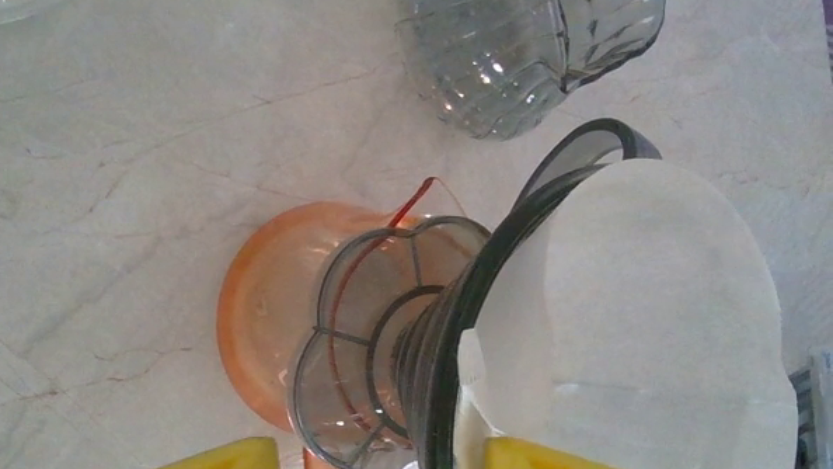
Input: Should the orange server go down or up in the frame in order to reach the grey pitcher?
Output: up
Input: Which horizontal direction in the frame leads the orange server to the grey pitcher?
Output: right
Input: Would the fingertips stop short of being level with the grey pitcher if the gripper moved 0.11 m the way it points?
Output: Yep
